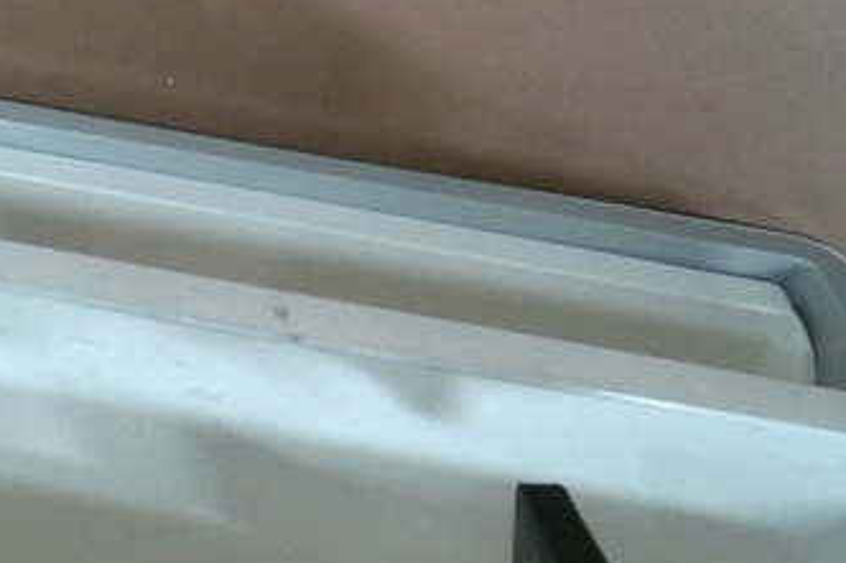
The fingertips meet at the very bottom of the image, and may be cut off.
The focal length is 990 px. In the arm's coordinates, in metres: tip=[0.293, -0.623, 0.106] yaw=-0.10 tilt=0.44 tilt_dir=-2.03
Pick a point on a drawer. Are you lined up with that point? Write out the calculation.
Drawer: at (228, 436)
Spot straight below the gripper: (248, 444)
Gap right in the picture ~ -0.004 m
Gap up in the picture ~ 0.002 m
Picture right, in the arm's axes = (cos(yaw), sin(yaw)) = (cos(-0.10), sin(-0.10)) = (0.995, -0.100)
Picture up, in the arm's axes = (-sin(yaw), cos(yaw)) = (0.100, 0.995)
Move = gap right * picture right + gap up * picture up = -0.004 * (0.995, -0.100) + 0.002 * (0.100, 0.995) = (-0.004, 0.002) m
Goal = tip + move = (0.293, -0.623) + (-0.004, 0.002) = (0.289, -0.621) m
Length of the move = sqrt((-0.004)**2 + 0.002**2) = 0.004 m
Lined up (within 0.02 m)? 0.004 < 0.02, so yes
